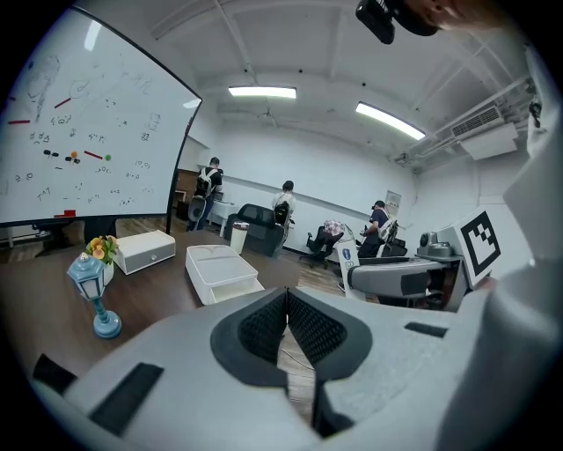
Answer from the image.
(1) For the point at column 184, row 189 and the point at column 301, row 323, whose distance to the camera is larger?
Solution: My answer is the point at column 184, row 189.
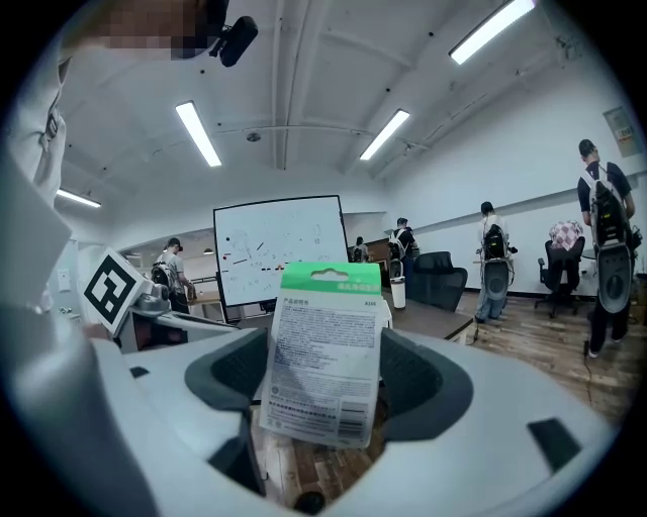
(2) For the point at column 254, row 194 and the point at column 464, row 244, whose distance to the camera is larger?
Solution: My answer is the point at column 254, row 194.
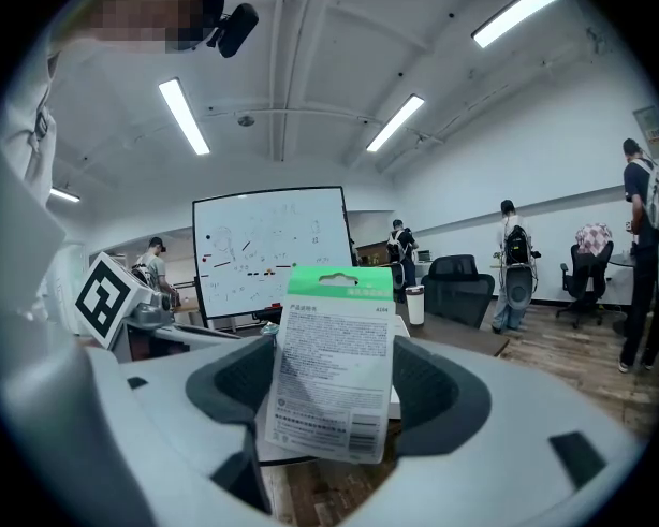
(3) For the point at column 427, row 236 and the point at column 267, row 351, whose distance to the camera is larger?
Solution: My answer is the point at column 427, row 236.
